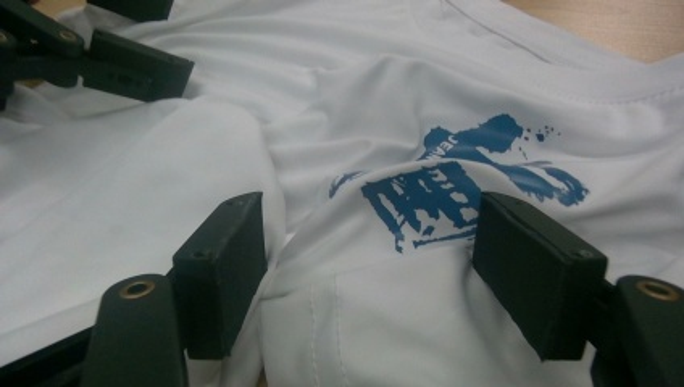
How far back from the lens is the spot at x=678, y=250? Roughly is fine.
I'd say 0.09 meters.
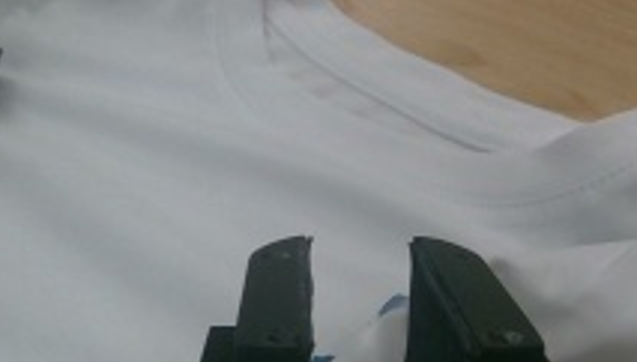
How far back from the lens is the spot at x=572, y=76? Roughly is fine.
I'd say 0.20 meters.
